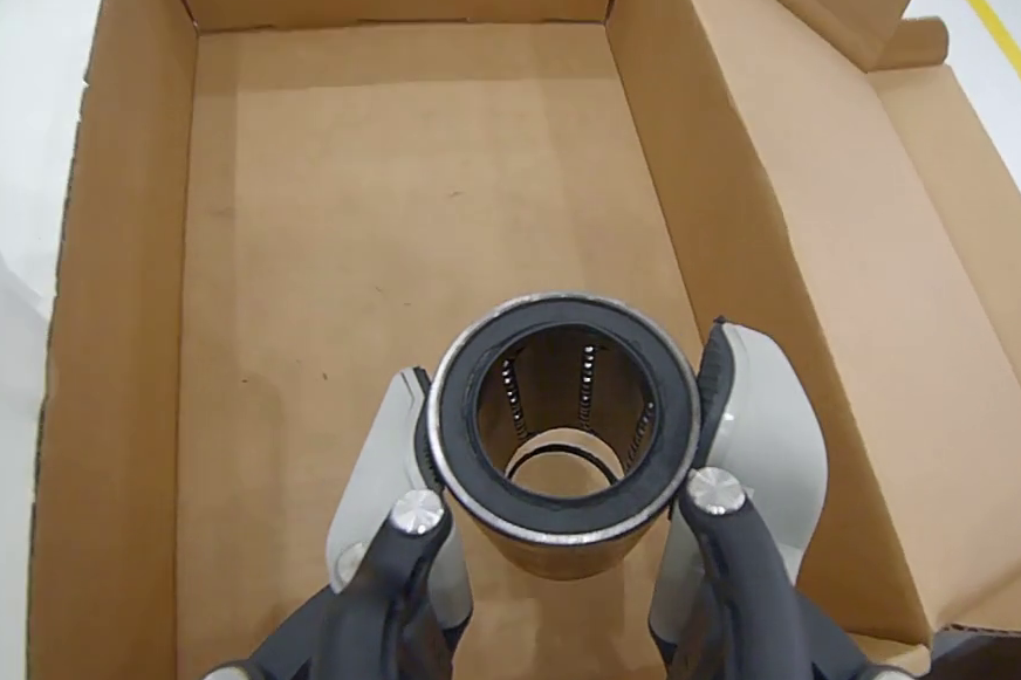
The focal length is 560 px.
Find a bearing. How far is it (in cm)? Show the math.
Position in the image: (467, 446)
Edge pixels: (467, 512), (666, 334)
Apparent span = √((666 - 467)² + (512 - 334)²) = 267 px
Physical span ≈ 5.0 cm
Depth = focal length × physical span / apparent span = 560 × 5.0 / 267 = 10.5 cm
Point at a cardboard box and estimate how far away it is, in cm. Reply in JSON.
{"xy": [420, 184], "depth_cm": 24.6}
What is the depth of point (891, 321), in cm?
20.3
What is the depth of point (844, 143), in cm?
25.9
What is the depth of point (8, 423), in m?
0.187
